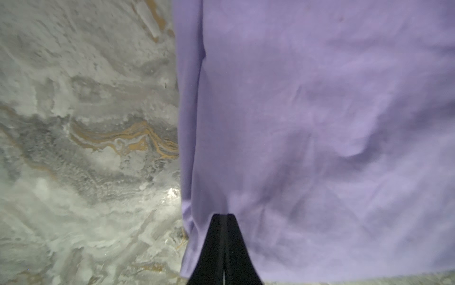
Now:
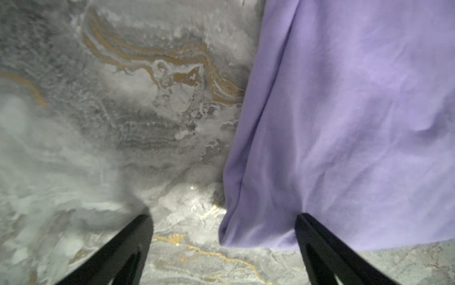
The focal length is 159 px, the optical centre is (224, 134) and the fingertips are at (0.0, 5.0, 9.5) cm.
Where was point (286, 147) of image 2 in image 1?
[219, 188]
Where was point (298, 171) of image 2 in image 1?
[238, 207]
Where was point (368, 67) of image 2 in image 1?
[271, 112]
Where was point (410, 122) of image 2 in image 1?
[336, 150]
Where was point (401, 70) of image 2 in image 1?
[304, 109]
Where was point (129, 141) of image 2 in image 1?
[109, 195]
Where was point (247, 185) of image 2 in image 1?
[197, 222]
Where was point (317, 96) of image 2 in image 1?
[231, 145]
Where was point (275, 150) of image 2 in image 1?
[211, 192]
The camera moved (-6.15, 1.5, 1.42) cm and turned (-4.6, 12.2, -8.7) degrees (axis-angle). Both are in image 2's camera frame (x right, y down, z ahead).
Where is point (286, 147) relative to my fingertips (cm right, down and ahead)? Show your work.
Same point in image 1: (219, 188)
Lens distortion: small
Without the rotation = (219, 188) rotated by (4.6, -12.2, 8.7) degrees = (178, 172)
Disparity in x = 178 - 286 = -108 px
Pixels from centre = 178 - 224 = -46 px
Depth = (focal length * move right - pixels from centre * move ahead) / disparity = (159 * (-6.15) - (-46) * 1.42) / (-108) = (-977.85 - (-65.32)) / (-108) = -912.53 / (-108) = 8.4 cm
Right of the camera = (x - centre x) * depth / focal length = (286 - 224) * 8.4 / 159 = 3.3 cm
Down from the camera = (y - centre y) * depth / focal length = (147 - 134) * 8.4 / 159 = 0.7 cm
Offset = (right, down, depth) - fingertips = (3.3, 0.7, 8.4) - (0.0, 5.0, 9.5) = (3.3, -4.3, -1.1) cm
Is that point where the fingertips would close? no
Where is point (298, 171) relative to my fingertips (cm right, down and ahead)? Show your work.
Same point in image 1: (238, 207)
Lens distortion: small
Without the rotation = (238, 207) rotated by (4.6, -12.2, 8.7) degrees = (194, 191)
Disparity in x = 194 - 298 = -104 px
Pixels from centre = 194 - 224 = -30 px
Depth = (focal length * move right - pixels from centre * move ahead) / disparity = (159 * (-6.15) - (-30) * 1.42) / (-104) = (-977.85 - (-42.6)) / (-104) = -935.25 / (-104) = 9.0 cm
Right of the camera ≈ 4.2 cm
Down from the camera ≈ 1.9 cm
Offset = (right, down, depth) - fingertips = (4.2, 1.9, 9.0) - (0.0, 5.0, 9.5) = (4.2, -3.1, -0.5) cm
Is that point where the fingertips would close? no
